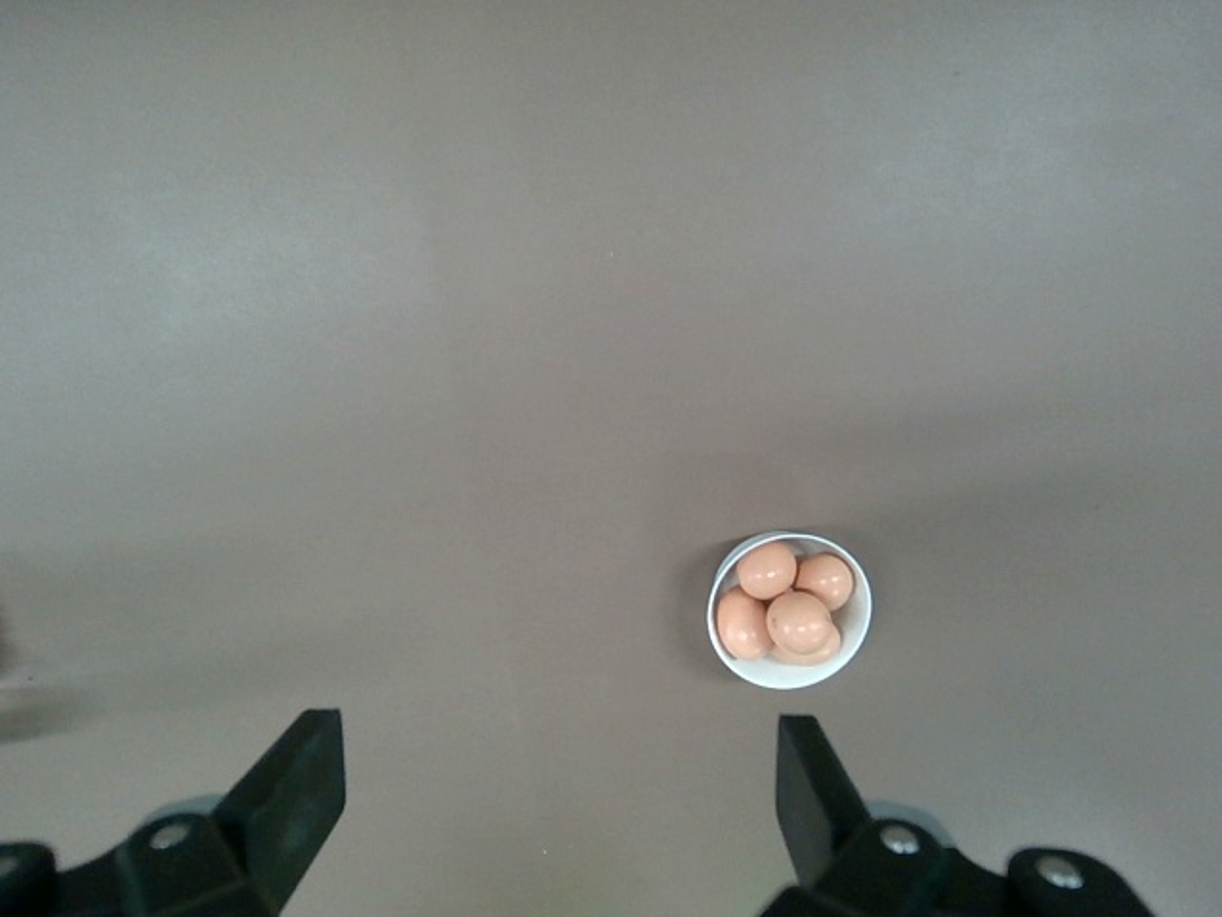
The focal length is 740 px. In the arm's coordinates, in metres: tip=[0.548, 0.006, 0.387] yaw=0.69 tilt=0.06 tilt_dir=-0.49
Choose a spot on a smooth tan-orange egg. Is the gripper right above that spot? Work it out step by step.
Smooth tan-orange egg: at (825, 574)
Where the gripper would land: (582, 451)
Offset right in the picture ≈ 0.171 m
Offset up in the picture ≈ -0.082 m
Picture right, in the arm's axes = (cos(yaw), sin(yaw)) = (cos(0.69), sin(0.69)) = (0.771, 0.637)
Picture up, in the arm's axes = (-sin(yaw), cos(yaw)) = (-0.637, 0.771)
Move = offset right × picture right + offset up × picture up = 0.171 × (0.771, 0.637) + (-0.082) × (-0.637, 0.771) = (0.184, 0.046) m
Goal = tip + move = (0.548, 0.006) + (0.184, 0.046) = (0.732, 0.052) m
Distance to move = √(0.184² + 0.046²) = 0.190 m
Lined up (within 0.02 m)? 0.190 ≥ 0.02, so no
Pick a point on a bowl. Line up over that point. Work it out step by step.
Bowl: at (766, 673)
Where the gripper would land: (582, 451)
Offset right in the picture ≈ 0.130 m
Offset up in the picture ≈ -0.157 m
Picture right, in the arm's axes = (cos(yaw), sin(yaw)) = (cos(0.69), sin(0.69)) = (0.771, 0.637)
Picture up, in the arm's axes = (-sin(yaw), cos(yaw)) = (-0.637, 0.771)
Move = offset right × picture right + offset up × picture up = 0.130 × (0.771, 0.637) + (-0.157) × (-0.637, 0.771) = (0.200, -0.038) m
Goal = tip + move = (0.548, 0.006) + (0.200, -0.038) = (0.748, -0.032) m
Distance to move = √(0.200² + (-0.038)²) = 0.204 m
Lined up before the move (within 0.02 m)? 0.204 ≥ 0.02, so no
